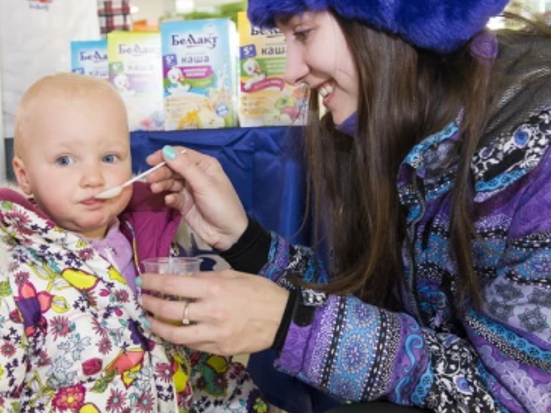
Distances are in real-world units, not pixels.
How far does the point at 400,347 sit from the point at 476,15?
0.54m

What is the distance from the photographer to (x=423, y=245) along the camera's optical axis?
4.14ft

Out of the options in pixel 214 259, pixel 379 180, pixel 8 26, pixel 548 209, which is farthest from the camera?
pixel 8 26

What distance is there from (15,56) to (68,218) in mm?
1621

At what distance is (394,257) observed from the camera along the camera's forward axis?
130 centimetres

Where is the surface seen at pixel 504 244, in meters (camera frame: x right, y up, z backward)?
(0.36, -0.06, -1.14)

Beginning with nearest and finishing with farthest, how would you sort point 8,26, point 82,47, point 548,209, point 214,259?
point 548,209
point 214,259
point 82,47
point 8,26

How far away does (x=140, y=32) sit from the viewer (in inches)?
89.2

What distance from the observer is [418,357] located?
1100 mm

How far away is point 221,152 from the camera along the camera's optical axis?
199cm

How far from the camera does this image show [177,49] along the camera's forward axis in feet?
6.89

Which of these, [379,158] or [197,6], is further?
[197,6]

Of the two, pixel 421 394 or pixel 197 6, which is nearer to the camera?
pixel 421 394

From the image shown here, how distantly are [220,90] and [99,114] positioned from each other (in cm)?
78

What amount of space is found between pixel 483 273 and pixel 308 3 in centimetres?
54

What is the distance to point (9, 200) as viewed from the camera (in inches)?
51.2

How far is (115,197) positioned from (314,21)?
0.52 metres

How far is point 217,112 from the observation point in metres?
2.10

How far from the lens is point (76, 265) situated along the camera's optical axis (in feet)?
4.34

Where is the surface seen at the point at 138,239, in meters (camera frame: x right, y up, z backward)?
(-0.30, -0.07, -1.51)

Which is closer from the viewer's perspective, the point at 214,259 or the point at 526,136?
the point at 526,136

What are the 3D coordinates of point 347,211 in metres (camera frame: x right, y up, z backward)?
(0.15, -0.01, -1.46)

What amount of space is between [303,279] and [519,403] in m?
0.59
